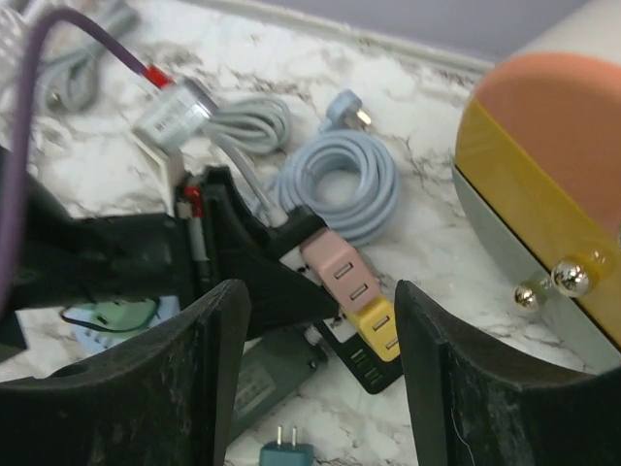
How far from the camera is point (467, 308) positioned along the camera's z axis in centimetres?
36.2

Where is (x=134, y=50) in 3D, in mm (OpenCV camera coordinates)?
(-214, -222, 524)

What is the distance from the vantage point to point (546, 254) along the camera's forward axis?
25.6 centimetres

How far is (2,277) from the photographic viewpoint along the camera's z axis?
19.1 cm

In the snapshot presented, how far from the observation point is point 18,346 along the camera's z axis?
0.261 m

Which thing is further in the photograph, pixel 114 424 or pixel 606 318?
pixel 606 318

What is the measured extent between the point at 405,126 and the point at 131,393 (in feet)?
1.301

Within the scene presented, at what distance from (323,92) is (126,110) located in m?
0.234

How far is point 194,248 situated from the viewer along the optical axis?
0.836 ft

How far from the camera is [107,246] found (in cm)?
25.5

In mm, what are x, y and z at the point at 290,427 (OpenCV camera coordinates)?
(-17, 170, 367)

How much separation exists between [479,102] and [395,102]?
0.704 feet

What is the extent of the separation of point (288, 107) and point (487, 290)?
10.81 inches

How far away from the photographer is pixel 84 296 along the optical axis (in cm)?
26.1

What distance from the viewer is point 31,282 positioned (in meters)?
0.242

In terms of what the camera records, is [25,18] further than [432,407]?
Yes

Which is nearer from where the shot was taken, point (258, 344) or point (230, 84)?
point (258, 344)

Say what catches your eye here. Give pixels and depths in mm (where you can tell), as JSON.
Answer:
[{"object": "pink plug", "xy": [340, 264], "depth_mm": 242}, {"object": "coiled grey-blue cable", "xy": [346, 184]}]
